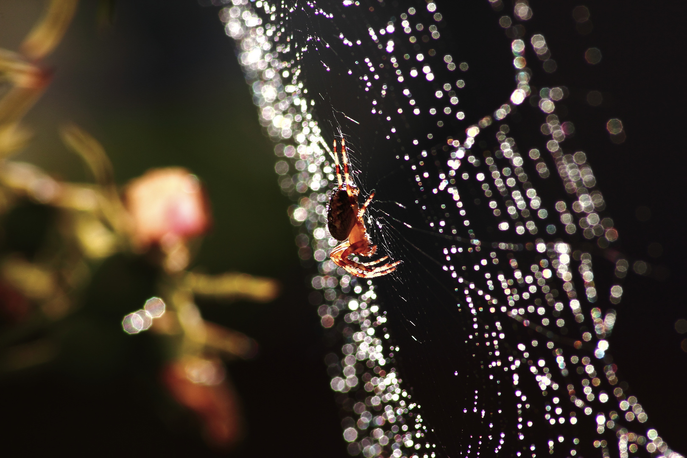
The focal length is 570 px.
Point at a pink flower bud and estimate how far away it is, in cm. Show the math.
Pixel: (167, 207)
Opposite edges: (127, 209), (209, 205)
Size in pixels = √((209 - 127)² + (209 - 205)²) = 82 px
Physical size ≈ 2.4 cm
Depth = focal length · physical size / size in pixels = 570 · 2.4 / 82 = 16.7 cm
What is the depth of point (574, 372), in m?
0.228
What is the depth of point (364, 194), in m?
0.165
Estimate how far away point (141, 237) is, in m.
0.167
